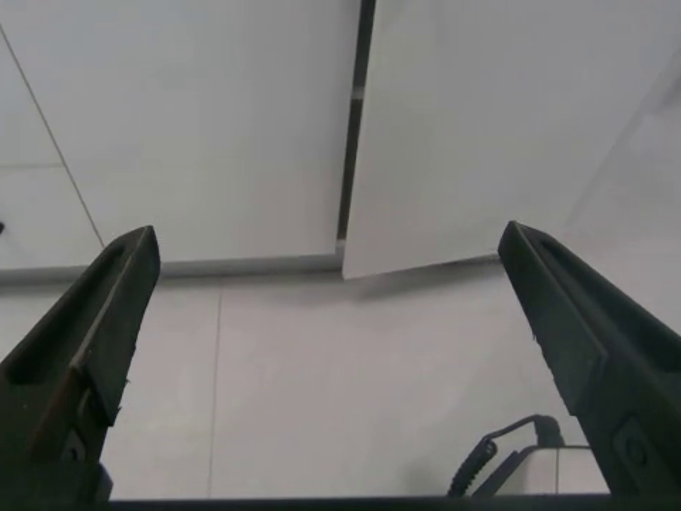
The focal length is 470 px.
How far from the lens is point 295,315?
0.868m

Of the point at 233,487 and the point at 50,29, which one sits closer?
the point at 50,29

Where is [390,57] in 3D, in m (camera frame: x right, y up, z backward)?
(0.059, 0.238, -0.578)

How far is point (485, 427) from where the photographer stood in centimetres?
77.7

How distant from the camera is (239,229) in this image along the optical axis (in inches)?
29.97

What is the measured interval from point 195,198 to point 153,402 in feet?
1.112

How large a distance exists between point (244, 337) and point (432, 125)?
1.539 ft

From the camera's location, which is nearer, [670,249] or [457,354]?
[457,354]

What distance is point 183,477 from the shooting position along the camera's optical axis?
26.61 inches

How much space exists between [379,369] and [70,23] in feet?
2.168

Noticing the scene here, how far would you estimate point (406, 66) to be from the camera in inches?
23.25

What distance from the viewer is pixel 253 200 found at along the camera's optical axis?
718mm

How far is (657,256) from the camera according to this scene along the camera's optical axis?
1.079 m

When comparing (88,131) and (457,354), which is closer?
(88,131)

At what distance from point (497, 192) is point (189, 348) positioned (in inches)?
22.79

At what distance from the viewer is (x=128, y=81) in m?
0.543

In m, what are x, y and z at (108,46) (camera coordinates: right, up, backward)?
(-0.260, 0.235, -0.508)
